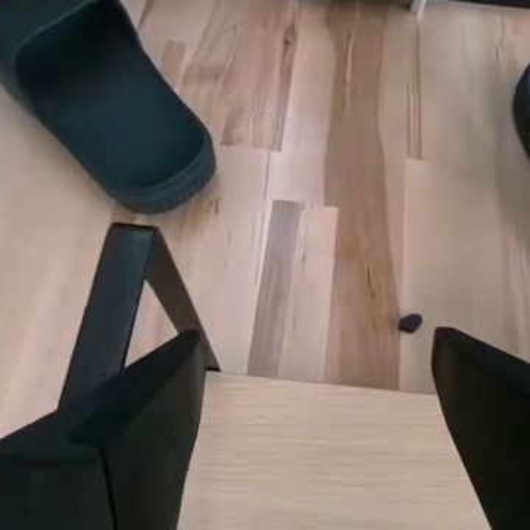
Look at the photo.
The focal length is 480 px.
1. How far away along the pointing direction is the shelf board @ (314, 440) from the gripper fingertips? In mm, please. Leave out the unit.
79
